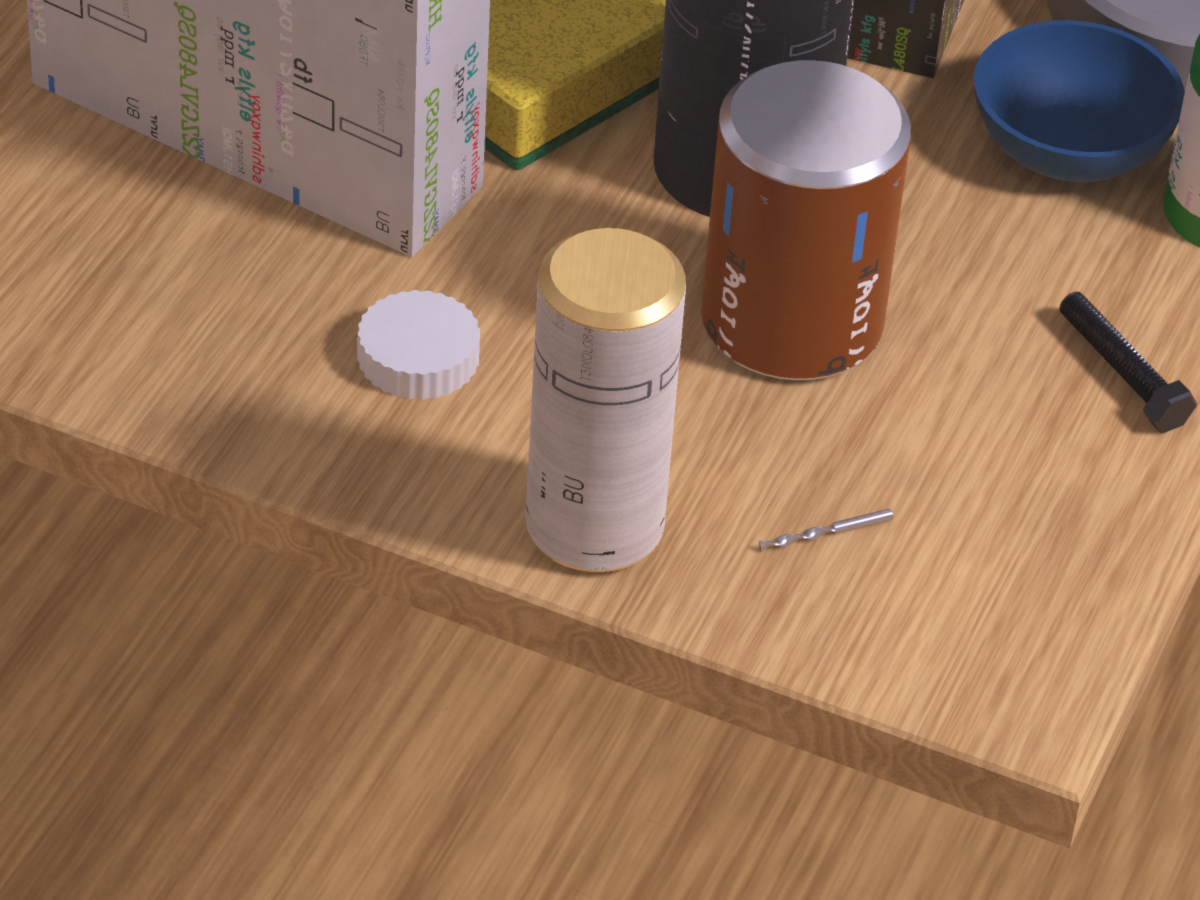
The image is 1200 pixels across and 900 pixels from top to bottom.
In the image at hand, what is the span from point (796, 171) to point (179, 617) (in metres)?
1.11

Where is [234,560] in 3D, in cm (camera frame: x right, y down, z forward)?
(-23.8, 7.2, 256.5)

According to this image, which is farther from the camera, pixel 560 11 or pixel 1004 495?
pixel 560 11

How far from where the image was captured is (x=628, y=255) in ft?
4.65

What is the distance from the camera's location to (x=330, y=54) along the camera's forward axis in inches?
61.34

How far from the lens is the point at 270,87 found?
5.216 feet

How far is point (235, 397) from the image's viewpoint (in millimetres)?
1546

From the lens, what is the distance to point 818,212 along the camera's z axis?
1.50 meters

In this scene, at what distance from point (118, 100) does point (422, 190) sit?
0.15 m

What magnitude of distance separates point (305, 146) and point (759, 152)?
208mm

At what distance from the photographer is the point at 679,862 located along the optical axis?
7.894ft

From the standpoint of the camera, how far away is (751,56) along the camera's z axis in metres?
1.57

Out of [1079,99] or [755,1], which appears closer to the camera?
[755,1]

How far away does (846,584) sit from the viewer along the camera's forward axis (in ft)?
4.89

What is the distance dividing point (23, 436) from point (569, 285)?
261 millimetres

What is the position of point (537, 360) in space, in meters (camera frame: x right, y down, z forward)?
(-0.023, -0.033, 1.431)
